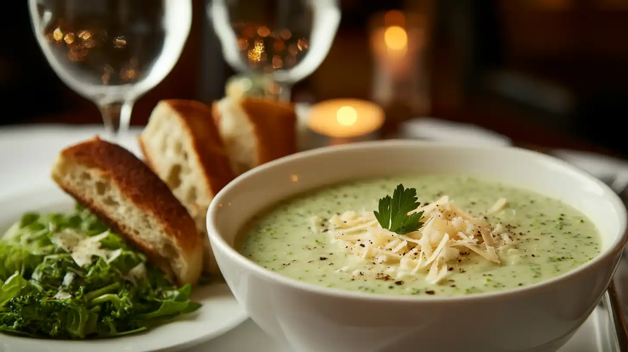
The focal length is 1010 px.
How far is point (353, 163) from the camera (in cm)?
45.7
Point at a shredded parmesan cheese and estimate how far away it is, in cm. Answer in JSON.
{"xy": [419, 243], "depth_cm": 37.1}
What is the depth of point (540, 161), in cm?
43.7
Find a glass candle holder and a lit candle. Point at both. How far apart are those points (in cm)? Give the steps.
Glass candle holder: at (400, 64), depth ≈ 85.7 cm
Lit candle: at (345, 120), depth ≈ 62.7 cm
Gap across the image ≈ 8.0 cm
Depth gap = 85.7 - 62.7 = 23.0 cm
Distance = sqrt(gap across the image^2 + depth gap^2) = sqrt(8.0^2 + 23.0^2) = 24.4 cm
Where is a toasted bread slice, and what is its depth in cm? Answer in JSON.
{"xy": [188, 159], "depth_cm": 46.4}
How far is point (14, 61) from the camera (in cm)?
100.8
